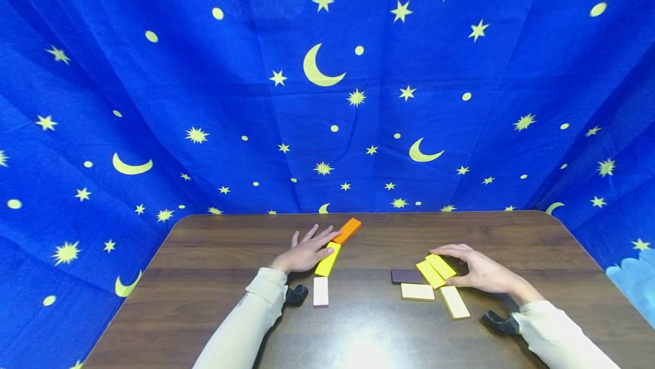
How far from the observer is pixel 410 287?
48.6cm

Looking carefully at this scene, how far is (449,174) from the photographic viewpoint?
21.44 inches

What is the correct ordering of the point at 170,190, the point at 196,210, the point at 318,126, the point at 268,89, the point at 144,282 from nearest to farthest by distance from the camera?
1. the point at 268,89
2. the point at 318,126
3. the point at 144,282
4. the point at 170,190
5. the point at 196,210

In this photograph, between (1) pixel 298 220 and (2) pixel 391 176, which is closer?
(2) pixel 391 176

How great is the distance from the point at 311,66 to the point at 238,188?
1.185 ft

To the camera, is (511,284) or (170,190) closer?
(511,284)

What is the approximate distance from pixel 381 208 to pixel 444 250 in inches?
7.46

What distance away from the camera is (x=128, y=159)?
0.50 m

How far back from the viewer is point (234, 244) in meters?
0.60

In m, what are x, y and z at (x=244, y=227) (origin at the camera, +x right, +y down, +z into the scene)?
(-0.229, 0.128, 0.651)

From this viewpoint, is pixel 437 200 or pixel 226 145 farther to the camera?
pixel 437 200

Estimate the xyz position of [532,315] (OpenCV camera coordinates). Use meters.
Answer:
(0.322, 0.231, 0.384)

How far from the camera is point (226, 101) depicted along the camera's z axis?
432 mm

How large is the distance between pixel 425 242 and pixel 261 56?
1.778 ft

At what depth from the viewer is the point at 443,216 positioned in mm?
640

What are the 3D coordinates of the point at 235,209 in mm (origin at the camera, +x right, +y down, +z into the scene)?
(-262, 77, 673)

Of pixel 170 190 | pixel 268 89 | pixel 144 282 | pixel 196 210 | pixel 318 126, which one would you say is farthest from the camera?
pixel 196 210

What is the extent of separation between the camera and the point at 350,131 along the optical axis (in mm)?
487

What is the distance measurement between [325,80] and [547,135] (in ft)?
1.48

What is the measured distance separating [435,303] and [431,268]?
0.243 feet

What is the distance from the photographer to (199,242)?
24.02 inches

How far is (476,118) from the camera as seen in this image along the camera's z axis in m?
0.45

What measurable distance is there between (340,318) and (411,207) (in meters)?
0.34
